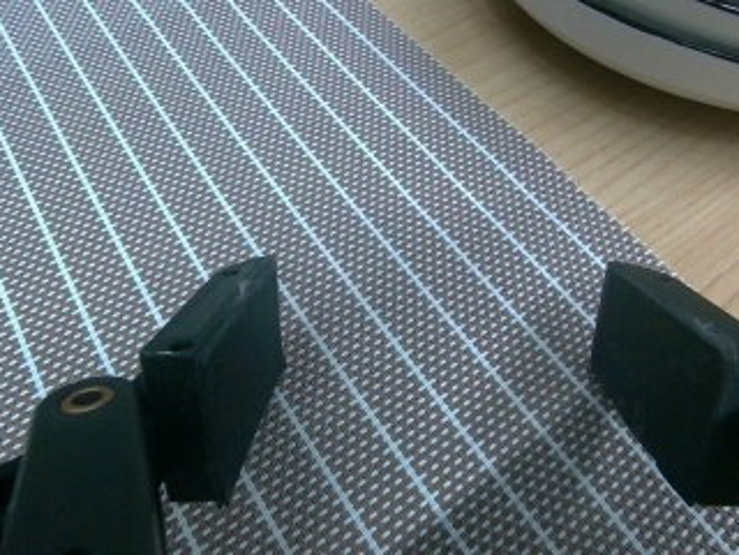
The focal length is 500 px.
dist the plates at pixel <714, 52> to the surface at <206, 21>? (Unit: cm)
Roughly 14.2 centimetres.
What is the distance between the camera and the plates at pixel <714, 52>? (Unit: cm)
Roughly 10.2 centimetres.
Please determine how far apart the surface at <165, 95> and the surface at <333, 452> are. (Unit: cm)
Roughly 11.0 centimetres.
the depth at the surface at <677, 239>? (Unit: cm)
Roughly 11.9 centimetres.
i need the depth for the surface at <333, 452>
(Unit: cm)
Roughly 9.6 centimetres.
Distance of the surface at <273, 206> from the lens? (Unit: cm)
Roughly 12.5 centimetres.
